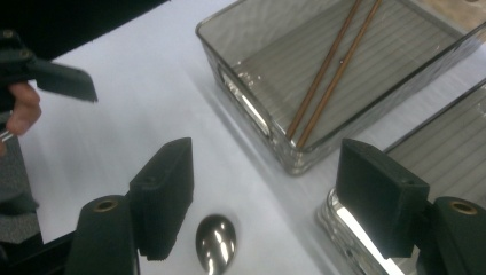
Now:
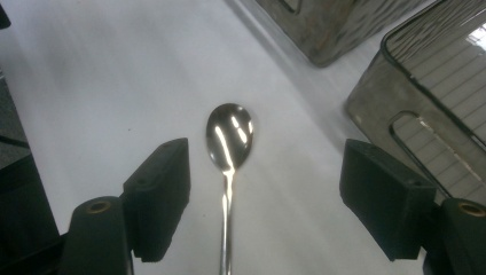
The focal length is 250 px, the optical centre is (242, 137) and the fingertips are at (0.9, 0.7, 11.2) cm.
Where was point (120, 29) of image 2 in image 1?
[127, 136]
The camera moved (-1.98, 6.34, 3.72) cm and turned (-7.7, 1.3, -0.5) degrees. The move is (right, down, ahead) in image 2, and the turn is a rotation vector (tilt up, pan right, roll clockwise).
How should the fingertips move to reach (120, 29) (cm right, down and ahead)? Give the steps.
In image 1: (127, 136)
Lens distortion: small
With the camera's turn undone = (127, 136) rotated by (7.7, -1.3, 0.5) degrees = (119, 101)
Parallax in y = 101 - 29 = 72 px
Pixels from centre = 101 - 137 = -36 px
Depth = (focal length * move down - pixels from centre * move ahead) / parallax = (250 * 6.34 - (-36) * 3.72) / 72 = (1585 - (-133.92)) / 72 = 1718.92 / 72 = 23.9 cm
Right of the camera = (x - centre x) * depth / focal length = (120 - 242) * 23.9 / 250 = -11.7 cm
Down from the camera = (y - centre y) * depth / focal length = (29 - 137) * 23.9 / 250 = -10.3 cm
Offset = (right, down, depth) - fingertips = (-11.7, -10.3, 23.9) - (0.9, 0.7, 11.2) = (-12.6, -11.0, 12.7) cm
If I closed now, would that point be between the fingertips? no
